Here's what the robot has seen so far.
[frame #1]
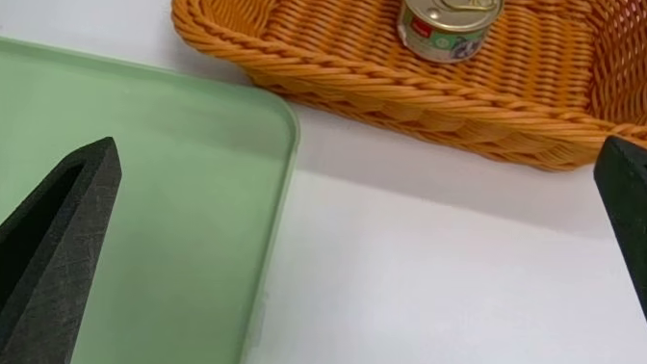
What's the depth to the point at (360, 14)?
about 0.443m
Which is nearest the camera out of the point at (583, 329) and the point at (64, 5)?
the point at (583, 329)
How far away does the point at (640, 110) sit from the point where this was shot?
about 0.371m
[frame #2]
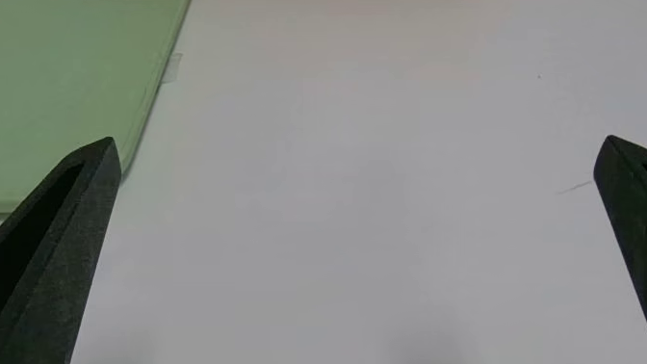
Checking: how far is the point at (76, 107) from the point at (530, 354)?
about 0.245m
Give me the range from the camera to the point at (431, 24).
about 0.378m
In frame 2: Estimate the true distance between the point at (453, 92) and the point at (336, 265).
about 0.130m
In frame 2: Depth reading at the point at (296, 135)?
about 0.299m
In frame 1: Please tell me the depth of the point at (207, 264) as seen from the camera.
about 0.355m
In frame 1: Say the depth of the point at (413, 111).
about 0.377m
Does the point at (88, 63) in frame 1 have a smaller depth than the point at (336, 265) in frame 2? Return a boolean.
false
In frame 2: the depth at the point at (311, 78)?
about 0.337m
